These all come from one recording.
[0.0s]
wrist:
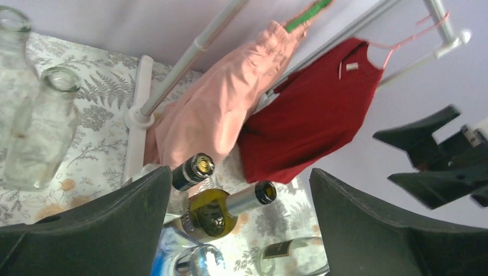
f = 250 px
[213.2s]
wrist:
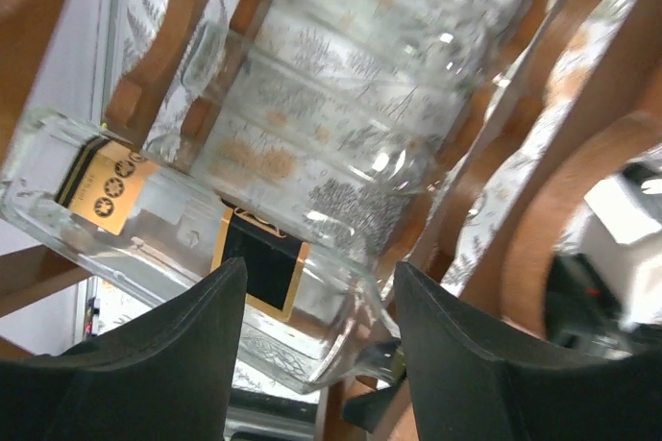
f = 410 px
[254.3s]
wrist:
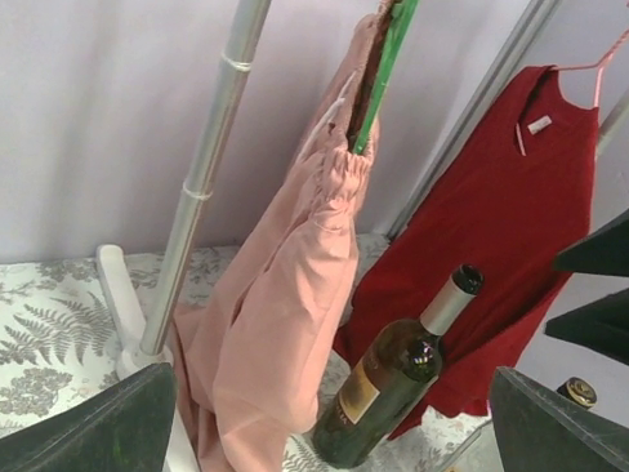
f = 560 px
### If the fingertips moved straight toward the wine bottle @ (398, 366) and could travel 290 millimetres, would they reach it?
no

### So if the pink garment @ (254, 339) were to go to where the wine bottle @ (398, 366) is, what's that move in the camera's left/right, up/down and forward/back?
right: 118 millimetres, down: 34 millimetres and forward: 141 millimetres

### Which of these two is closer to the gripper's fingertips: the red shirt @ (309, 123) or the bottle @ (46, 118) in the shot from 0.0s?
the bottle

